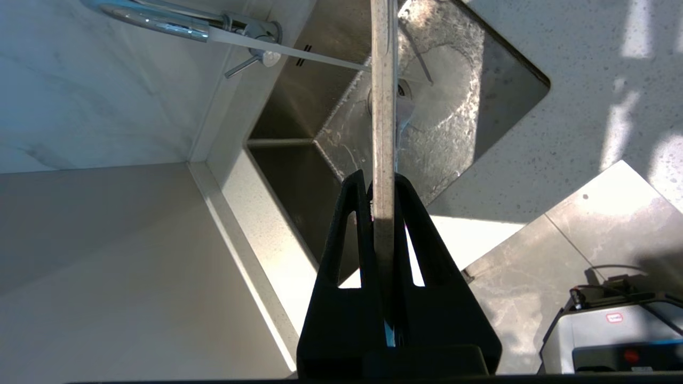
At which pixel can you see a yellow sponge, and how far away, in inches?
Yellow sponge not found.
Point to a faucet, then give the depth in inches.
159,16, 15.4in
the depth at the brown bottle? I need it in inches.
Not in the image.
